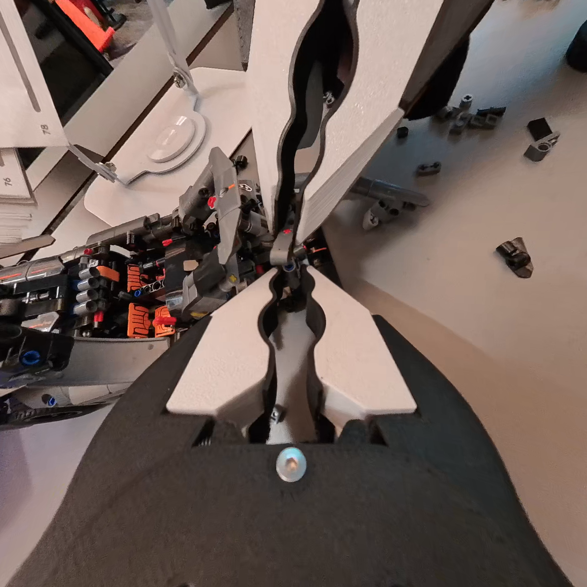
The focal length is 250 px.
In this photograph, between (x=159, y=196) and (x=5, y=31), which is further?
(x=159, y=196)

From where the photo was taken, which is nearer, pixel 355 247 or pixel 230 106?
pixel 355 247

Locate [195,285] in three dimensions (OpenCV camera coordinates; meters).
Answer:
(-0.048, -0.004, 0.120)

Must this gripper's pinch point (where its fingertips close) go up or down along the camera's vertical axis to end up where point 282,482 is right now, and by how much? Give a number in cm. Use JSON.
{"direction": "down", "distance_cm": 5.1}

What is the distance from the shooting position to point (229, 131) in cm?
25.4

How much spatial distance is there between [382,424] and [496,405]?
0.105m

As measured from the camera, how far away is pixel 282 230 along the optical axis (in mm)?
120

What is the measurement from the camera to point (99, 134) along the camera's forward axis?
13.59 inches

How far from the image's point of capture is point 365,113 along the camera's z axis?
0.087 m

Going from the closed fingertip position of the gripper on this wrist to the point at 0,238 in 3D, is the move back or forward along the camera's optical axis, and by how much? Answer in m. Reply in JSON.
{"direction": "back", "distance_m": 0.027}

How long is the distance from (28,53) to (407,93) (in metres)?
0.141

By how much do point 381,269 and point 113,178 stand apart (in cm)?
28.9

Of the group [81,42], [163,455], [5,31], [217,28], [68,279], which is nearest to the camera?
[163,455]

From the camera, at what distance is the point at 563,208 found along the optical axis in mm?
143

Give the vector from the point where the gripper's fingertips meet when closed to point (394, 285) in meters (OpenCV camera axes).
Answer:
(0.065, 0.010, 0.007)

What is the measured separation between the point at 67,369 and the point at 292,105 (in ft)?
0.511

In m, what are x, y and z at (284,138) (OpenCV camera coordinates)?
(-0.004, -0.062, 0.098)

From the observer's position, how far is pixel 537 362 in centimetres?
12.4

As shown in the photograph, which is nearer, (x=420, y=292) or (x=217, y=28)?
(x=420, y=292)

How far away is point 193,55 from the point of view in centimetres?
33.8

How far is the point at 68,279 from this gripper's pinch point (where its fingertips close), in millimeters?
141

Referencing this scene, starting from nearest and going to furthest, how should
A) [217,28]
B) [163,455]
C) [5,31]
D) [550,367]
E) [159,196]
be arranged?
1. [163,455]
2. [5,31]
3. [550,367]
4. [159,196]
5. [217,28]

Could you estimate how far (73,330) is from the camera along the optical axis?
15.0cm

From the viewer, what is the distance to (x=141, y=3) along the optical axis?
254.4cm

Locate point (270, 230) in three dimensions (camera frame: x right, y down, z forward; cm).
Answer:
(-1.1, -3.1, 12.1)

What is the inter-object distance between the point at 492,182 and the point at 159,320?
226 mm

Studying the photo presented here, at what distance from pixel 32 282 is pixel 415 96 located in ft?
0.712
